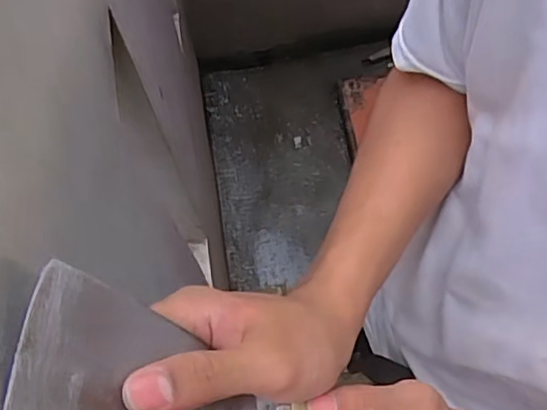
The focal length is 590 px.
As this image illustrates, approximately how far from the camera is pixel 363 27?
5.905ft

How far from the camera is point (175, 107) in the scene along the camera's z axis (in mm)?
1359

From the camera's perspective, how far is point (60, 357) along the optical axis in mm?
210

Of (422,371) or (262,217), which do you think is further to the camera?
(262,217)

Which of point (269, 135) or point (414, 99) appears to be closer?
point (414, 99)

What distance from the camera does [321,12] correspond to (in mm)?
1739

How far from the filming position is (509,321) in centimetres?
38.0

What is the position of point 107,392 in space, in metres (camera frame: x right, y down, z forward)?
(-0.063, 0.071, 0.218)

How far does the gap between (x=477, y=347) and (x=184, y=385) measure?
26.3 centimetres

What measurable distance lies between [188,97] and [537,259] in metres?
1.150

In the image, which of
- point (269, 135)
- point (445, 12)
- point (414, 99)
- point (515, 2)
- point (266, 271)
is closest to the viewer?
point (515, 2)

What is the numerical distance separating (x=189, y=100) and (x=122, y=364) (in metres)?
1.209

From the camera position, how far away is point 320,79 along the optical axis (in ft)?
5.929

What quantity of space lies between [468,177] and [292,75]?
4.915 ft

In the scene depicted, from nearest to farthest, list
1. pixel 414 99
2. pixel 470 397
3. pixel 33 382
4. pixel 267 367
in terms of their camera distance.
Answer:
pixel 33 382
pixel 267 367
pixel 414 99
pixel 470 397

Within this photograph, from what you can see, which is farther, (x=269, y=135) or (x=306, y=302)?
(x=269, y=135)

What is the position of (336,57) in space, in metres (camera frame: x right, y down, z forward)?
(0.193, -0.452, 1.841)

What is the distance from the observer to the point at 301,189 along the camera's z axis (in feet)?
5.540

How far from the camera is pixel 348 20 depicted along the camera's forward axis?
1.776 m

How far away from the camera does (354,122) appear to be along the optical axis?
1.750 meters

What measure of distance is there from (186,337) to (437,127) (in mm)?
221

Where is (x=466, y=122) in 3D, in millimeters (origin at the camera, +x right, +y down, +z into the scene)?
(126, -54, 390)

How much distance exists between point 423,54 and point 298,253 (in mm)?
1271
